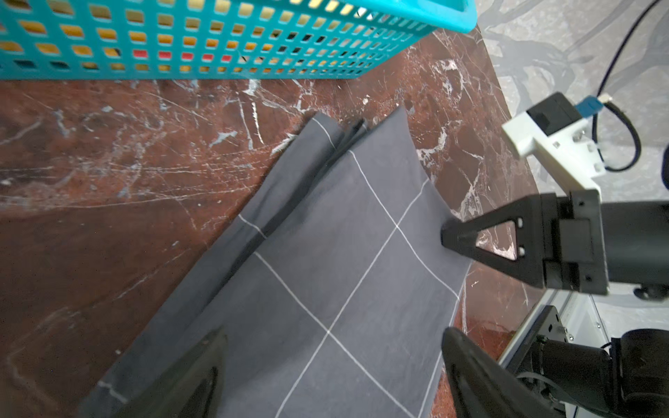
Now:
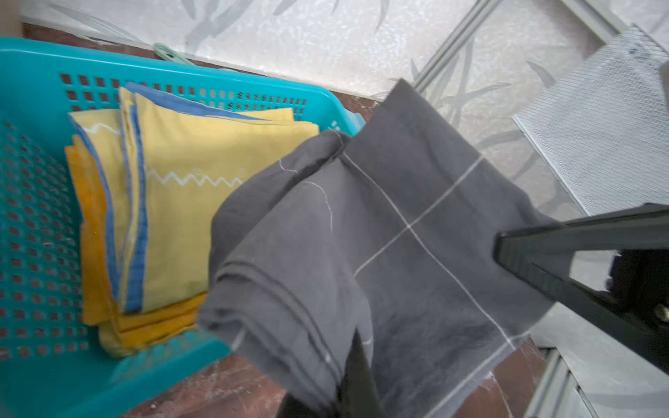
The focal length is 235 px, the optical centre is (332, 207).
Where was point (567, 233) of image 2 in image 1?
moved
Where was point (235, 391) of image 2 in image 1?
[178, 199]
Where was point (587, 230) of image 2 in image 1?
moved
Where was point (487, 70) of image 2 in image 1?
out of view
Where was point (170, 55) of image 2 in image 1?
out of view
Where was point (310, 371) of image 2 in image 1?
moved
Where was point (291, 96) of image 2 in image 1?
out of view
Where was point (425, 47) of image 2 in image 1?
out of view
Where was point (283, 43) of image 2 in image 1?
out of view
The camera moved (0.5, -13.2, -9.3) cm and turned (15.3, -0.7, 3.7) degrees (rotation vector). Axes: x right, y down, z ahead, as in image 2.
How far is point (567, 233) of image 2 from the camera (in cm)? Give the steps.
Match in image 1: it moved, so can't triangulate
Estimated depth ≈ 12.6 cm
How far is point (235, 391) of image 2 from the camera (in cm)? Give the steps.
Match in image 1: (178, 199)
Lens distortion: small, but non-square pixels can throw off triangulation
Estimated depth ≈ 23.1 cm
